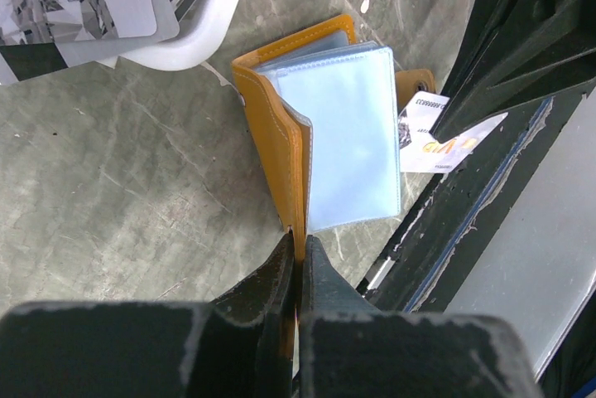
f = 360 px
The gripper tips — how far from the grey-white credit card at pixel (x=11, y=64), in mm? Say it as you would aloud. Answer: one hundred nine millimetres
